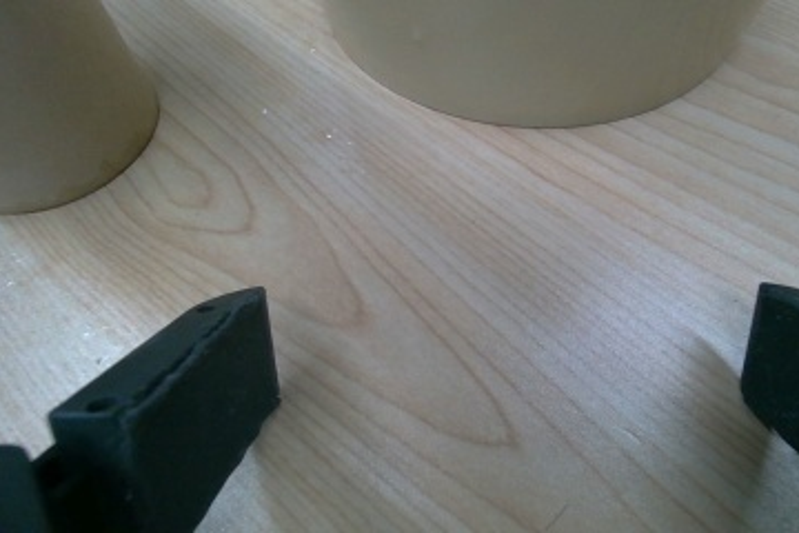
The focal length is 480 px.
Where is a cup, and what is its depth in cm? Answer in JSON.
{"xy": [540, 63], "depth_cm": 10.8}
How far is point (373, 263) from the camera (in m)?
0.109
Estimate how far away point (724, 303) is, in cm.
10.4
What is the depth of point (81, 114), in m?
0.106
